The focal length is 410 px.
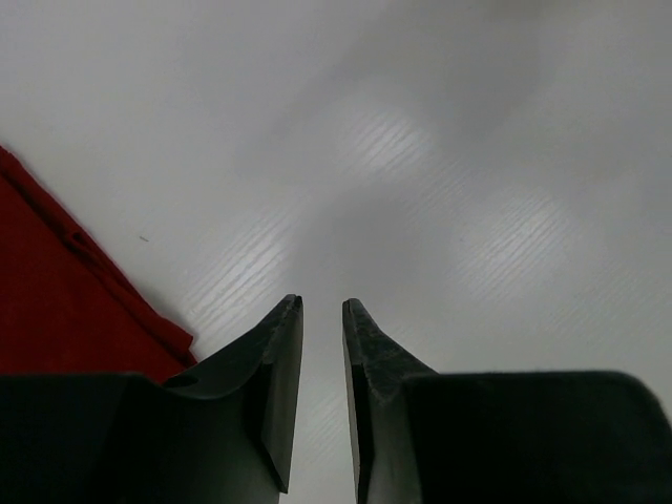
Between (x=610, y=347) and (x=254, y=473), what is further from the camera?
(x=610, y=347)

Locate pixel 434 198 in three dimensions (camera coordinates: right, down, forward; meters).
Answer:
(0.066, -0.041, 0.283)

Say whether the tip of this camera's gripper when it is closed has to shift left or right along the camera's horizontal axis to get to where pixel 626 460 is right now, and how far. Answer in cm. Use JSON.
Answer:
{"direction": "right", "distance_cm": 2.7}

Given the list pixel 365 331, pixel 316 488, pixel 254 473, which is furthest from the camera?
pixel 316 488

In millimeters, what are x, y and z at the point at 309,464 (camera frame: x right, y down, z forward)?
(-21, 144, 285)

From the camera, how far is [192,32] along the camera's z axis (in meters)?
0.27

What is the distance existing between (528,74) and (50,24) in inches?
12.54

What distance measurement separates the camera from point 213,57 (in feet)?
0.88

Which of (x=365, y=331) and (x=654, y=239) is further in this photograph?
(x=654, y=239)

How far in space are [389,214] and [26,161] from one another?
23.9cm

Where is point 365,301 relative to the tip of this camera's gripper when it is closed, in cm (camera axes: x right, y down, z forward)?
(2.4, 1.4, 13.3)

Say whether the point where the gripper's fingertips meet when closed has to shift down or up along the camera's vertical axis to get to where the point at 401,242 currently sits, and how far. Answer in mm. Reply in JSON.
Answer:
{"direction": "up", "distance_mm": 27}

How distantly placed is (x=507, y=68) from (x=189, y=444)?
0.31 metres

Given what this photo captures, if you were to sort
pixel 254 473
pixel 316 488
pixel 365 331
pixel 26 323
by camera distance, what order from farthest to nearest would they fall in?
pixel 316 488 > pixel 26 323 > pixel 365 331 > pixel 254 473

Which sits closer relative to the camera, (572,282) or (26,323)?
(26,323)

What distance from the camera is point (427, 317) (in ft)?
0.94

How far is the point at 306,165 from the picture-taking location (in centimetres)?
27.6

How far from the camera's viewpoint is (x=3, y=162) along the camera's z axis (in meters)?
0.26

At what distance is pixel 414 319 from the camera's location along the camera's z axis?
0.29 meters

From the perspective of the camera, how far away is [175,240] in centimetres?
27.2

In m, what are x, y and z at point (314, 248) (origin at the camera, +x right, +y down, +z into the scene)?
(-0.017, -0.007, 0.279)

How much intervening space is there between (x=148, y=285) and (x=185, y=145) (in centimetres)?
9.6

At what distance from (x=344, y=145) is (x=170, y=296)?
155mm

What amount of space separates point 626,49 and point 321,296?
27.7 cm

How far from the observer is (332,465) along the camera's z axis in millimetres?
286

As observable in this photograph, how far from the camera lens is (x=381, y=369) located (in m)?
0.08

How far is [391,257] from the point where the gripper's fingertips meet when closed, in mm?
141
